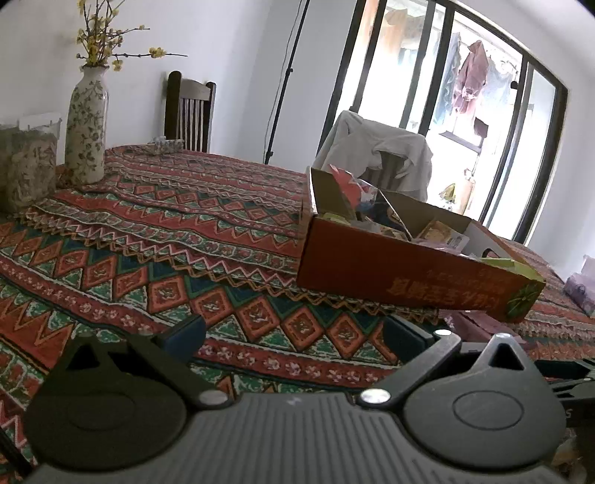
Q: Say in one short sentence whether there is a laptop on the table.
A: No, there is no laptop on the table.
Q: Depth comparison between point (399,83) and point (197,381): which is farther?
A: point (399,83)
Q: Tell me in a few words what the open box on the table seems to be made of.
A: Cardboard
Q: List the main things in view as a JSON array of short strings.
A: ["patterned tablecloth", "vase with yellow flowers", "open box", "wooden chair", "cloth-draped chair", "sliding glass door", "hanging clothes", "gripper"]
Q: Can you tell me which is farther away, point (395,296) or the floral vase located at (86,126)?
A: floral vase located at (86,126)
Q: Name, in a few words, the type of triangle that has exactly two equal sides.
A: An isosceles triangle
